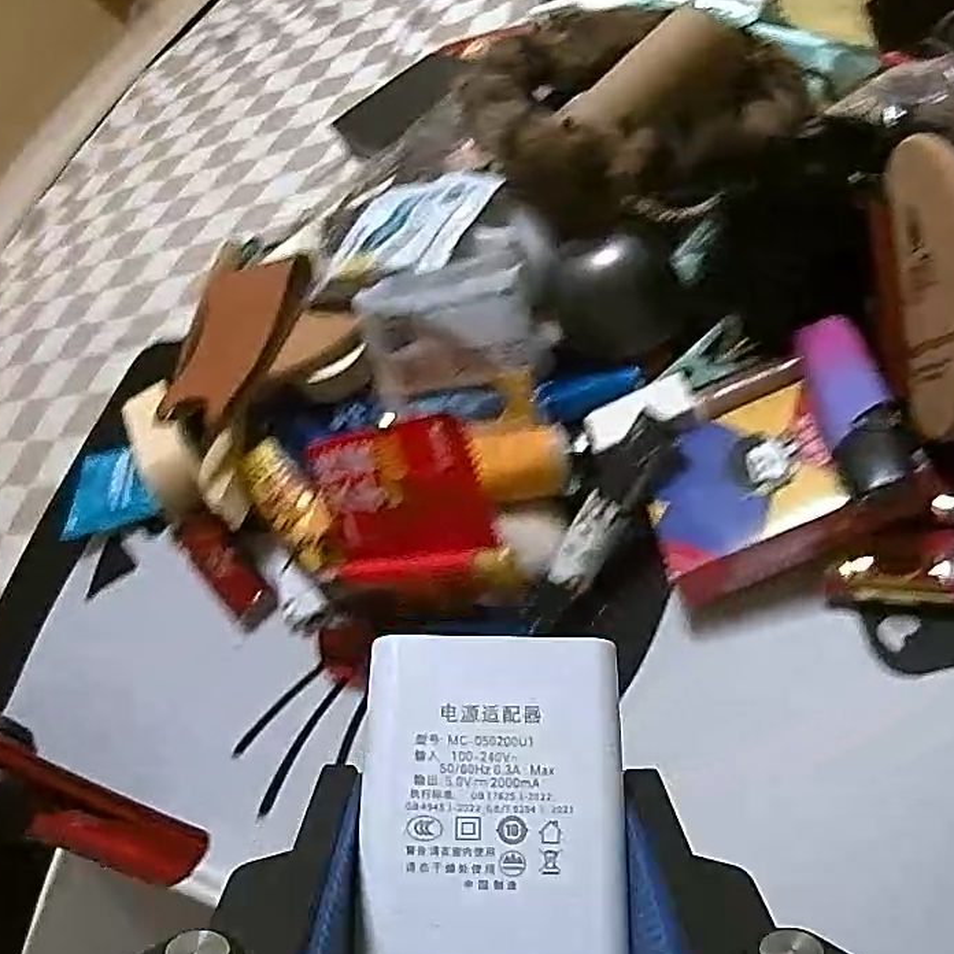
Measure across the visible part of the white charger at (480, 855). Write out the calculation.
True span ~ 3.4 cm
Endpoints: (359, 855), (624, 855)
Apparent span = 624 - 359 = 265 px
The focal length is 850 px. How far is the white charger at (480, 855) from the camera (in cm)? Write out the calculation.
Depth = focal length * true span / apparent span = 850 * 3.4 / 265 = 10.9 cm
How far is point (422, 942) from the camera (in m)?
0.097
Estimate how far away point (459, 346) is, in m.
0.302
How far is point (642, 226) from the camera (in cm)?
32.6
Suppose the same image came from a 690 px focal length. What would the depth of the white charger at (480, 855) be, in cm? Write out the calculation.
Depth = focal length * true span / apparent span = 690 * 3.4 / 265 = 8.9 cm
